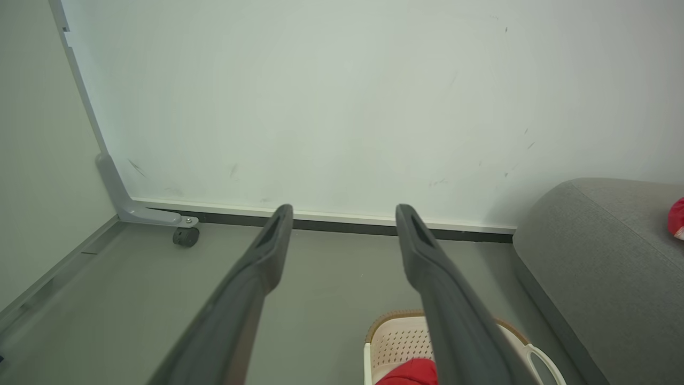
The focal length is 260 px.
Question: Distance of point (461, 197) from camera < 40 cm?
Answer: No.

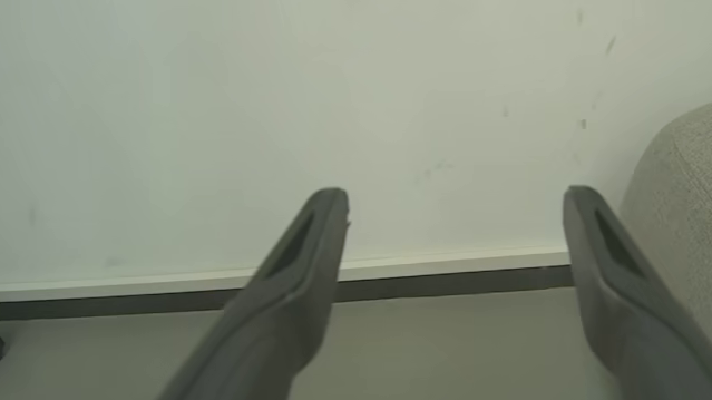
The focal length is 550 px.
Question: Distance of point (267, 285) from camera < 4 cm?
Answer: No.

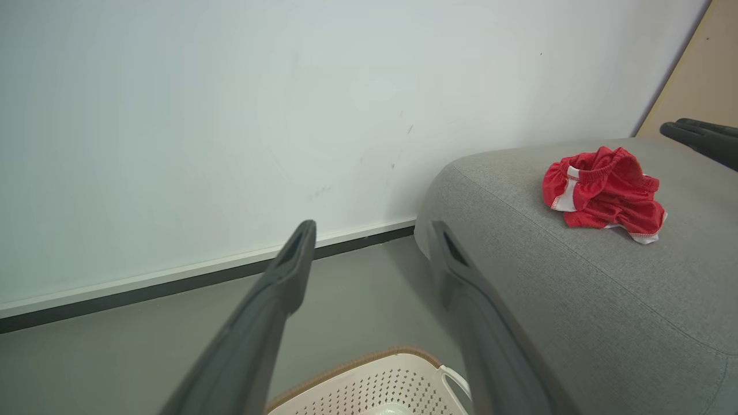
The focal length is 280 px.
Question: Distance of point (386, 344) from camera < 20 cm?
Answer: No.

